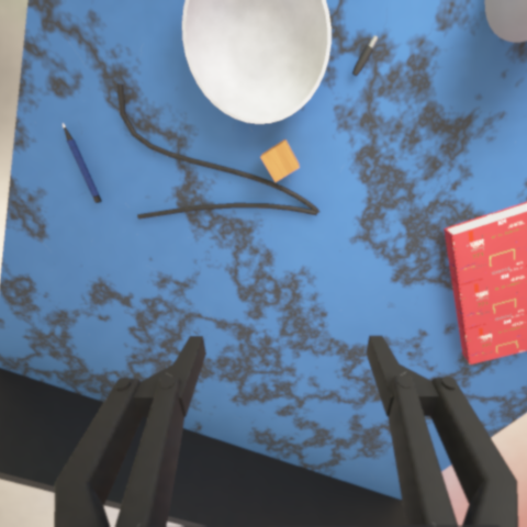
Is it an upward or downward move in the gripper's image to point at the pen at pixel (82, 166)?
up
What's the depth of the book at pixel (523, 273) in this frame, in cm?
40.2
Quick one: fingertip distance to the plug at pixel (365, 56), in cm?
31.7
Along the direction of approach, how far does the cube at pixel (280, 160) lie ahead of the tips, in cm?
25.2
